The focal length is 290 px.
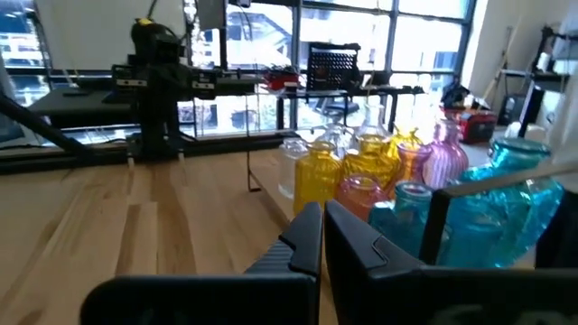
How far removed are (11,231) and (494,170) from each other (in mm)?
606

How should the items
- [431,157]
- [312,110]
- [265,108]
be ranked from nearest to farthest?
[431,157], [265,108], [312,110]

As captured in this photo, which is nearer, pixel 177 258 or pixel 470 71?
pixel 177 258

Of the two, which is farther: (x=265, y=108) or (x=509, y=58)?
(x=509, y=58)

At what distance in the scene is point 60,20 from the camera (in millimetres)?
2446

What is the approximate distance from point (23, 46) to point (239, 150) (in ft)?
9.679

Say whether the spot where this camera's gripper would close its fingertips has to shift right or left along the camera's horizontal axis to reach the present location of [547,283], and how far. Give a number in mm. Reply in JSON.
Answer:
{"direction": "right", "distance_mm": 20}

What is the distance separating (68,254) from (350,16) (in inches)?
157.86

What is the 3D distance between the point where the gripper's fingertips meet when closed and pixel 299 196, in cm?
26.3

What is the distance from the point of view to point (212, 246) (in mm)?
392

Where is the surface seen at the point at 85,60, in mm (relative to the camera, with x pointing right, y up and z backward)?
(-1871, 906, -2591)

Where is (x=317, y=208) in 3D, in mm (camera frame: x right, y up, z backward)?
(7, -15, -96)

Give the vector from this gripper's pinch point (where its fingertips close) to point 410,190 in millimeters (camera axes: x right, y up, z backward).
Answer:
(80, -3, -120)

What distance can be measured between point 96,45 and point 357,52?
231.0 centimetres

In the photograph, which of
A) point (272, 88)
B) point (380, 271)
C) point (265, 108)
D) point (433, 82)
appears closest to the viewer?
point (380, 271)

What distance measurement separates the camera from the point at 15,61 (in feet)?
8.279

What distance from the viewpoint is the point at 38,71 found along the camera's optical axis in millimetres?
2592

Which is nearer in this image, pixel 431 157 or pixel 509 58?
pixel 431 157

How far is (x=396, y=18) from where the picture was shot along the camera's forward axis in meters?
3.857

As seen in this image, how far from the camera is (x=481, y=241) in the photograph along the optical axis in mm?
238

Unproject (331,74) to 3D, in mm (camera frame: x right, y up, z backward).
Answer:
(318, 760, -2534)

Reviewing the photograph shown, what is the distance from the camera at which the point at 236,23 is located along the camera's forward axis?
129.65 inches

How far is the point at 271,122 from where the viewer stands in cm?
319.5

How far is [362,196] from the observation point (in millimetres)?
296

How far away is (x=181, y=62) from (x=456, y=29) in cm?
472.9

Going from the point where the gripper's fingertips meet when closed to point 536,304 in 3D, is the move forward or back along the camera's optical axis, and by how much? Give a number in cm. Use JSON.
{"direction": "back", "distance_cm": 7.4}

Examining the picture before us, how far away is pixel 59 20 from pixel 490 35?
5.185 metres
